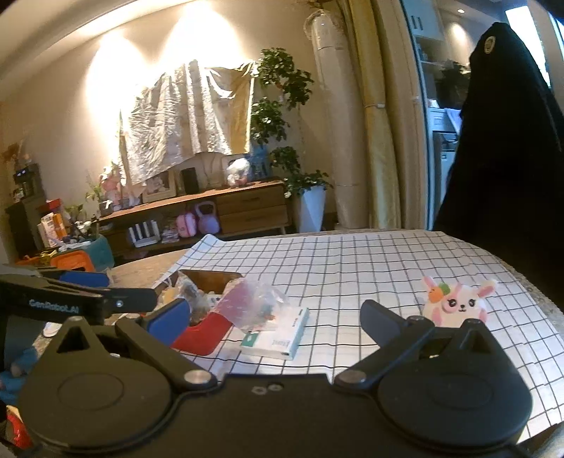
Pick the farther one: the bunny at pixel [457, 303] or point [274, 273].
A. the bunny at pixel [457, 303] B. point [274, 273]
B

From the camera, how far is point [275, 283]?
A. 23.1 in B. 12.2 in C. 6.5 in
A

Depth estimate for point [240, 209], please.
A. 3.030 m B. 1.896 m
B

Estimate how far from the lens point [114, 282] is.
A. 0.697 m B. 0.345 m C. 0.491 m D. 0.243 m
A

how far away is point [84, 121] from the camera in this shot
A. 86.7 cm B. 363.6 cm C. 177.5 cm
C

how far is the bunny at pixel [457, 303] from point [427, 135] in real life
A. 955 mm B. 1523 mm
B

